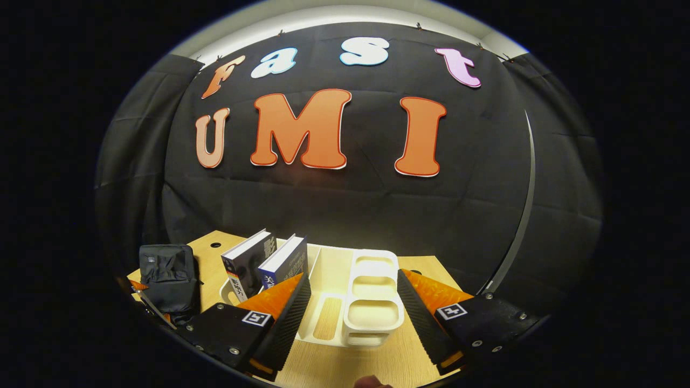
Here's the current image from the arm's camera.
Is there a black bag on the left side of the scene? Yes, a black bag is on the left side of the scene.
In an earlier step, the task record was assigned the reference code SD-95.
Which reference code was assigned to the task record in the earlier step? SD-95
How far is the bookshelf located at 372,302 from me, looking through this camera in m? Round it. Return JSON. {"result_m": 0.24}
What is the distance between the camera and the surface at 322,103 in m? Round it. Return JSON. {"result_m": 0.46}
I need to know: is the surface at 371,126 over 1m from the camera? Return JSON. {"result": false}
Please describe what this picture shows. A fisheye view shows a two-jawed gripper above a wooden table holding books, a cream organiser and a black bag, with large colourful letters mounted on a black cloth backdrop.
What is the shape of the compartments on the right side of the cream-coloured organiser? Rounded rectangles
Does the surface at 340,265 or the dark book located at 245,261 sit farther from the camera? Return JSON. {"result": "surface at 340,265"}
